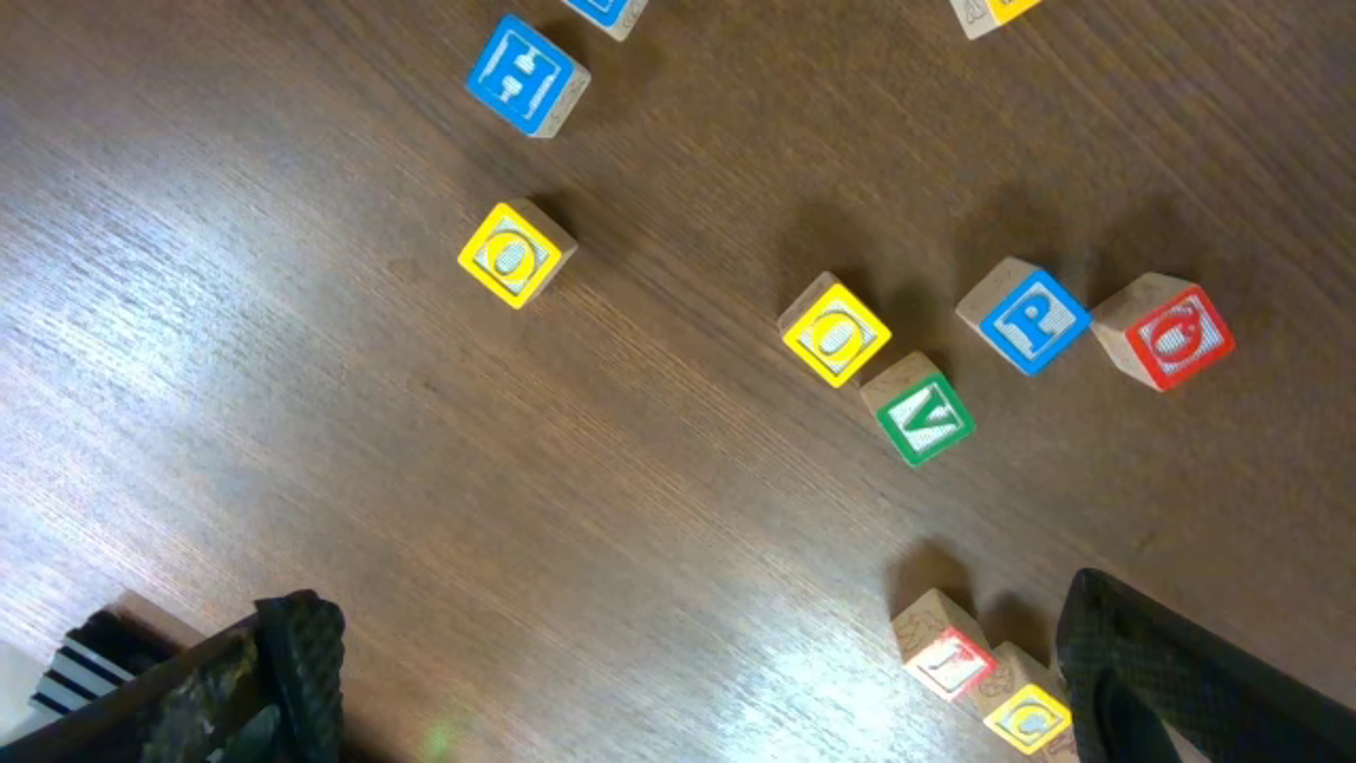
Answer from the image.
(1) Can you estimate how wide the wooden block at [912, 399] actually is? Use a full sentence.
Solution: The wooden block at [912, 399] is approximately 2.9 centimetres in width.
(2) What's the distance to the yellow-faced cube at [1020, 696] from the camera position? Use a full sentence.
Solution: Seen from the camera, the yellow-faced cube at [1020, 696] lies at a depth of 30.6 centimetres.
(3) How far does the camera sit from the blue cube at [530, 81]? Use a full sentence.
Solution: From the look of it, the blue cube at [530, 81] is 24.2 centimetres from the camera.
